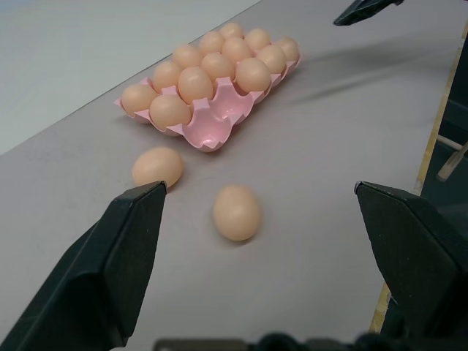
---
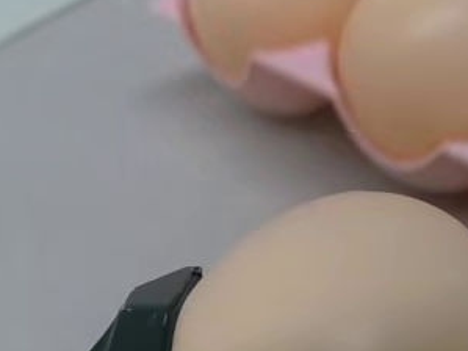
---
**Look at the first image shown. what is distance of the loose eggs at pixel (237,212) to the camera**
21.0 cm.

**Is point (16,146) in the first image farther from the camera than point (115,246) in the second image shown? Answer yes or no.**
Yes.

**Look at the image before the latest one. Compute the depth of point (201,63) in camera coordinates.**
33.3 cm.

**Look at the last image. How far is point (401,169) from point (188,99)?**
6.6 cm.

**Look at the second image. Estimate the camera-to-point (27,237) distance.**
13.1 cm.

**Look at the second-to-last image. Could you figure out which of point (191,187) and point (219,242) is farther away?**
Point (191,187).

